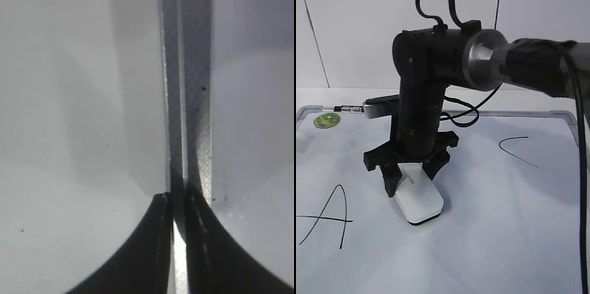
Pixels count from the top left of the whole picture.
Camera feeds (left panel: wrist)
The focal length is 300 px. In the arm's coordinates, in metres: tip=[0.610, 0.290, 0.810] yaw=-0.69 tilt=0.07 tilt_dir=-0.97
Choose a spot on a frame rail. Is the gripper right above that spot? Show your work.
Frame rail: pixel (188, 110)
Where the gripper would land: (175, 194)
Error right in the image ~ 0.004 m
Error up in the image ~ 0.041 m
Image right, in the arm's axes = (cos(yaw), sin(yaw)) = (cos(-0.69), sin(-0.69)) = (0.771, -0.637)
Image up, in the arm's axes = (-sin(yaw), cos(yaw)) = (0.637, 0.771)
Move = error right * image right + error up * image up = 0.004 * (0.771, -0.637) + 0.041 * (0.637, 0.771) = (0.029, 0.029) m
New position = tip + move = (0.610, 0.290) + (0.029, 0.029) = (0.639, 0.319) m
Length of the move = sqrt(0.029**2 + 0.029**2) = 0.041 m
Lined up (within 0.02 m)? 0.041 >= 0.02, so no
